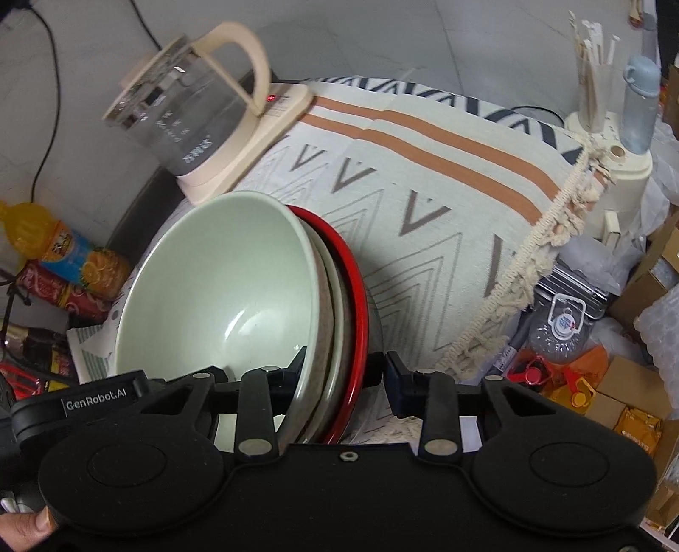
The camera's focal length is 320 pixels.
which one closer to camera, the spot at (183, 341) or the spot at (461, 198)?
the spot at (183, 341)
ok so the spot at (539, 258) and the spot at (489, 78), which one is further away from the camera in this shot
the spot at (489, 78)
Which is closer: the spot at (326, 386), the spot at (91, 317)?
the spot at (326, 386)
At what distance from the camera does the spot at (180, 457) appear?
~4.8 centimeters
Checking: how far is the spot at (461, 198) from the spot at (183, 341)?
~22.4 centimeters
